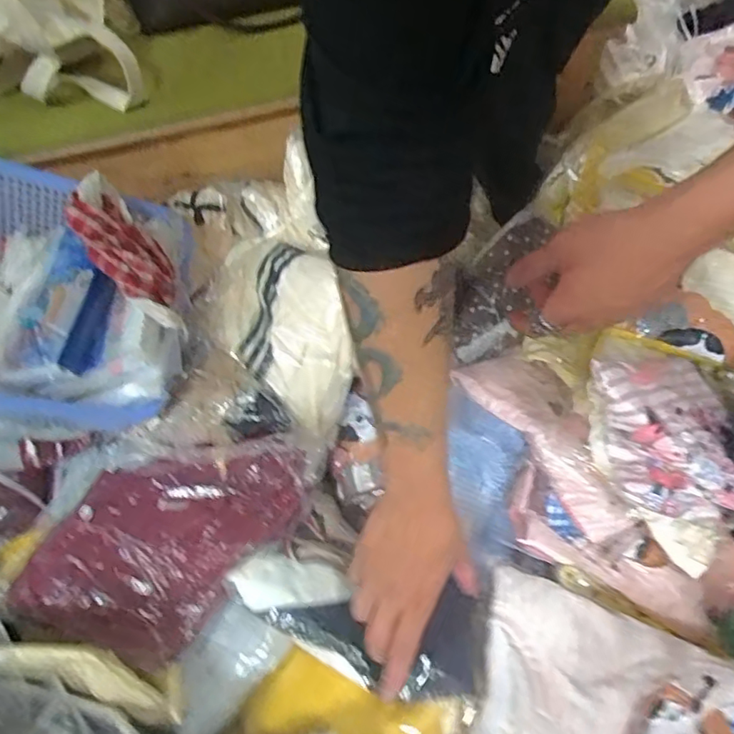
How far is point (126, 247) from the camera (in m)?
0.572
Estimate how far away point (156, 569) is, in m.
0.511
